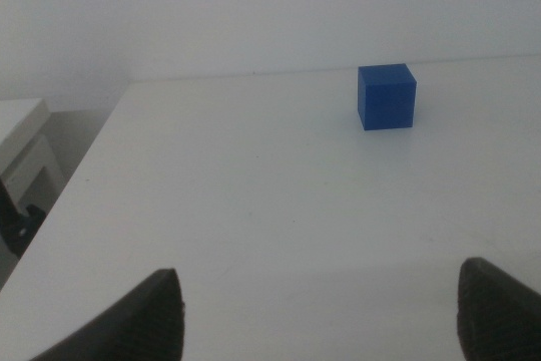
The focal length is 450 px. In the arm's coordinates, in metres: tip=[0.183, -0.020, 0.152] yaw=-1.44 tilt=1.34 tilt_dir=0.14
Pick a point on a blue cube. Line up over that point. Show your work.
Blue cube: at (387, 97)
Where the gripper would land: below the image
Error right in the image: about 0.071 m
Error up in the image: about 0.331 m
Image right, in the arm's axes = (cos(yaw), sin(yaw)) = (cos(-1.44), sin(-1.44)) = (0.130, -0.991)
Image up, in the arm's axes = (-sin(yaw), cos(yaw)) = (0.991, 0.130)
Move = error right * image right + error up * image up = 0.071 * (0.130, -0.991) + 0.331 * (0.991, 0.130) = (0.337, -0.027) m
Goal = tip + move = (0.183, -0.020) + (0.337, -0.027) = (0.520, -0.047) m
Distance to move = sqrt(0.337^2 + (-0.027)^2) = 0.338 m
Already lined up (within 0.02 m)? 0.338 >= 0.02, so no
